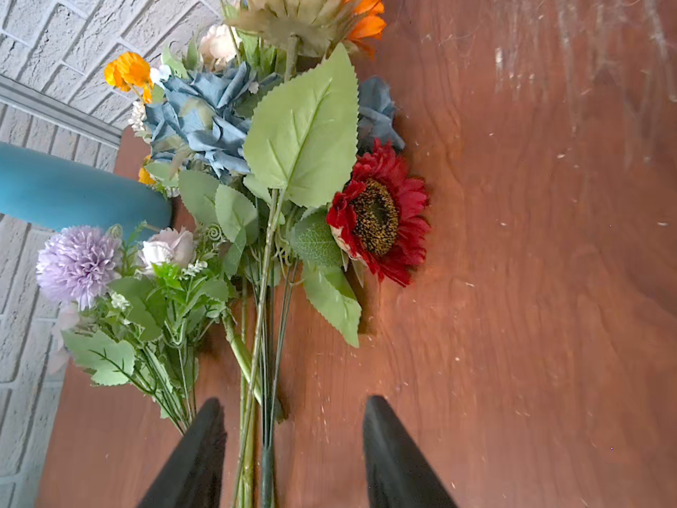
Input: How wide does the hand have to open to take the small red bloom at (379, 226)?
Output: Best guess: 6.6 centimetres.
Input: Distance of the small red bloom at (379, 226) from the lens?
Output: Looks like 24.0 centimetres.
